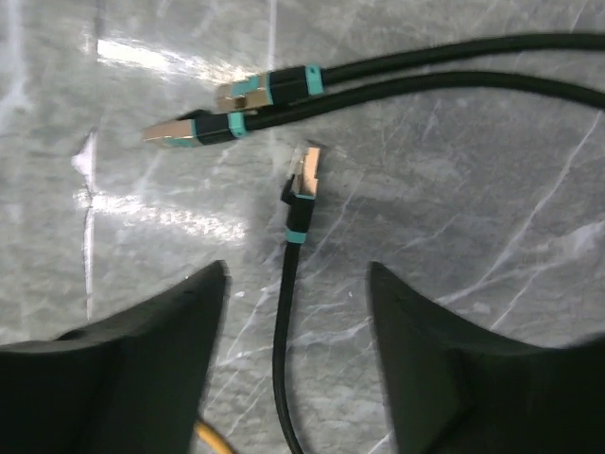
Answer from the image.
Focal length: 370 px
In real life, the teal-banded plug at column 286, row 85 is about 4.5 centimeters long.
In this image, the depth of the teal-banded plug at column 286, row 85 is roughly 14.5 centimeters.
